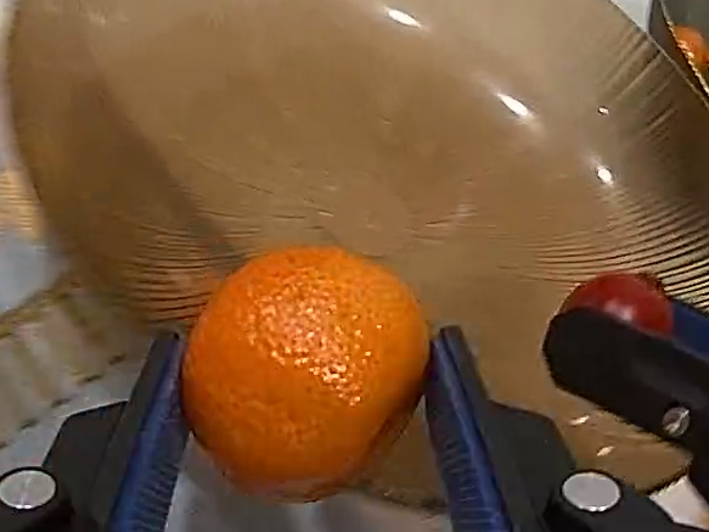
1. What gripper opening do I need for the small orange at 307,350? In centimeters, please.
approximately 4 cm
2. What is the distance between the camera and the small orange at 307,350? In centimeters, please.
approximately 11 cm
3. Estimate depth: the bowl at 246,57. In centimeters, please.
approximately 30 cm
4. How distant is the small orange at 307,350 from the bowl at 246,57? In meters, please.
approximately 0.21 m
